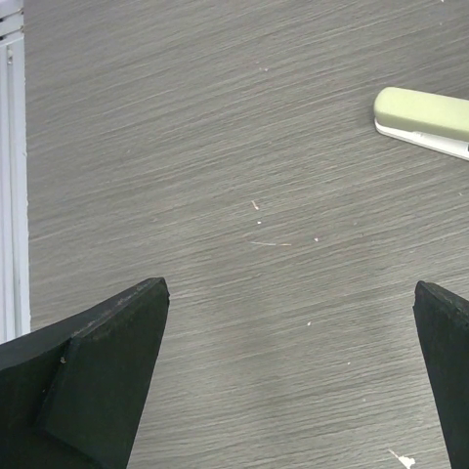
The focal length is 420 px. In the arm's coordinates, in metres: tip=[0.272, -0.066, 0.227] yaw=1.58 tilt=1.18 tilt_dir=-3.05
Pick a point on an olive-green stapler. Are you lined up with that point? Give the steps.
Olive-green stapler: pixel (440, 123)
Going straight down, the gripper lands at: (343, 333)
Offset right in the picture ≈ 0.087 m
Offset up in the picture ≈ 0.156 m
Picture right, in the arm's axes = (cos(yaw), sin(yaw)) = (cos(1.58), sin(1.58)) = (-0.009, 1.000)
Picture up, in the arm's axes = (-sin(yaw), cos(yaw)) = (-1.000, -0.009)
Move = offset right × picture right + offset up × picture up = 0.087 × (-0.009, 1.000) + 0.156 × (-1.000, -0.009) = (-0.157, 0.086) m
New position = tip + move = (0.272, -0.066) + (-0.157, 0.086) = (0.115, 0.020) m
Distance to move = √((-0.157)² + 0.086²) = 0.179 m
Lined up (within 0.02 m)? 0.179 ≥ 0.02, so no
